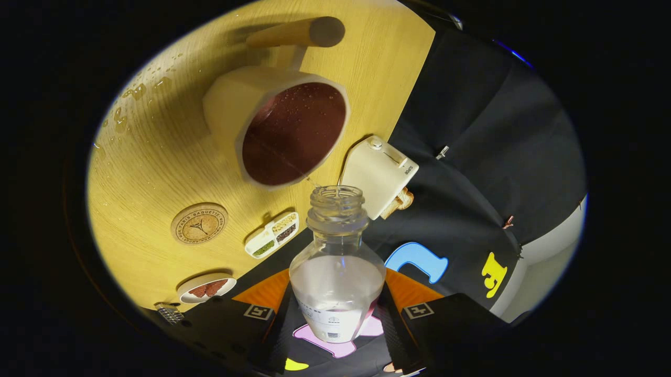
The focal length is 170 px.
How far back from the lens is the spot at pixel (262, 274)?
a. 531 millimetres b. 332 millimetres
a
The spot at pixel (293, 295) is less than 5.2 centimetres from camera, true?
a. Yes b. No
b
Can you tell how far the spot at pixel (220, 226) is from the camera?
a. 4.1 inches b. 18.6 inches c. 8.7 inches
c
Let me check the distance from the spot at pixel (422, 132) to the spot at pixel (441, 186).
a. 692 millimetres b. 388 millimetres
b
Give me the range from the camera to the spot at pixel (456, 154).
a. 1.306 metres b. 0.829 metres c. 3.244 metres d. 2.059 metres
b
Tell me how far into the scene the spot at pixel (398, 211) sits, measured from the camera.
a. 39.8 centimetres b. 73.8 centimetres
b
